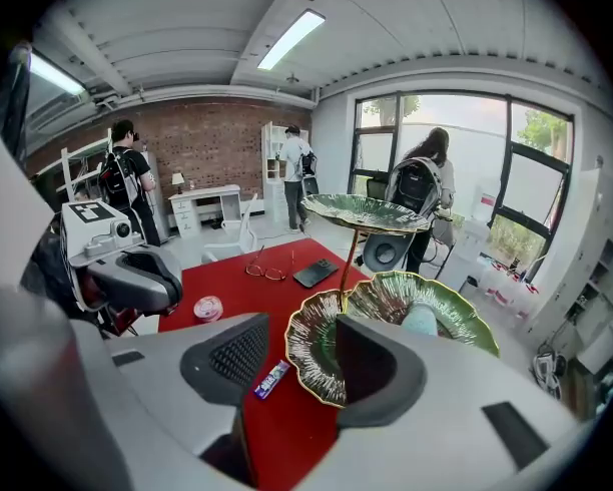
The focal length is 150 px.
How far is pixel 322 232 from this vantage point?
2.758 metres

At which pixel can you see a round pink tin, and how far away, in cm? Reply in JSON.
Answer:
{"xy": [206, 308], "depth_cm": 31.1}

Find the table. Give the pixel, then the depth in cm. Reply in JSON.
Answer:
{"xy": [224, 288], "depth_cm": 41.1}

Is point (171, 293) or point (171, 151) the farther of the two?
point (171, 151)

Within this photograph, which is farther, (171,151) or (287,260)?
(171,151)

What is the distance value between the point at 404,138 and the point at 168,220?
461.7cm

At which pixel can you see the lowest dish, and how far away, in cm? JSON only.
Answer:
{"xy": [320, 352], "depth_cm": 25.6}

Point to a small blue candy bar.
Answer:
[271,380]

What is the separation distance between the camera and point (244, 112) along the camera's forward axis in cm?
233.9

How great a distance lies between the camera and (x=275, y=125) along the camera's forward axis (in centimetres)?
280.6

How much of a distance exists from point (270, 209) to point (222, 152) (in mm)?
1565

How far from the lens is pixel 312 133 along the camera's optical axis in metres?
3.263

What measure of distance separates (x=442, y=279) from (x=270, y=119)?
4216mm

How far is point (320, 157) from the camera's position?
333.3 cm

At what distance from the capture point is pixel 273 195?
2.891 meters

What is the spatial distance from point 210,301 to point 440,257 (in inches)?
77.35

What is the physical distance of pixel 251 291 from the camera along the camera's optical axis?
0.412 meters

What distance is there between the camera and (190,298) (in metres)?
0.357

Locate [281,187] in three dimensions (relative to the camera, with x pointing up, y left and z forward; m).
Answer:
(1.163, 0.494, 2.907)

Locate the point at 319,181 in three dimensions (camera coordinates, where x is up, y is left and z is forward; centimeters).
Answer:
(159.0, -31.8, 359.8)

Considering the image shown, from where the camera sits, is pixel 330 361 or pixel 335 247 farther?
pixel 335 247
